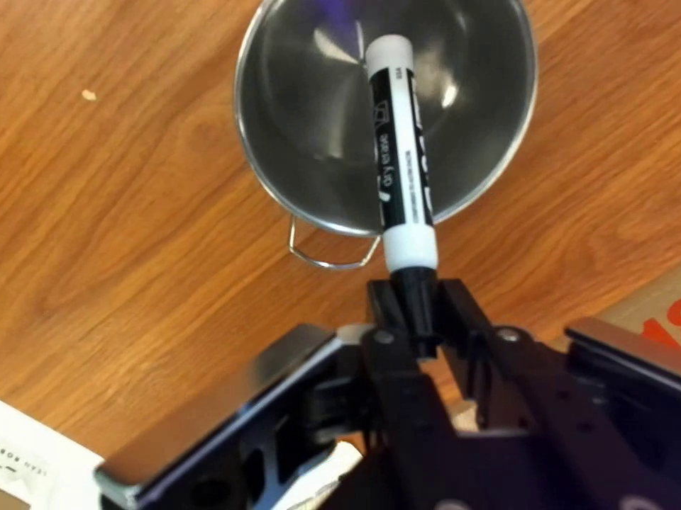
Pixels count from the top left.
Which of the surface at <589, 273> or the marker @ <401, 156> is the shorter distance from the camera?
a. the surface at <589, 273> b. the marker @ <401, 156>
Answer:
b
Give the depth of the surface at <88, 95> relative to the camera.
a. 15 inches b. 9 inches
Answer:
b
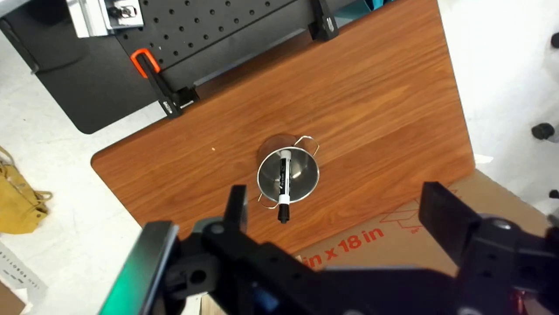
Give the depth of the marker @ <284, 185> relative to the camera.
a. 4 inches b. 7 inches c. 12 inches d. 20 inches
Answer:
d
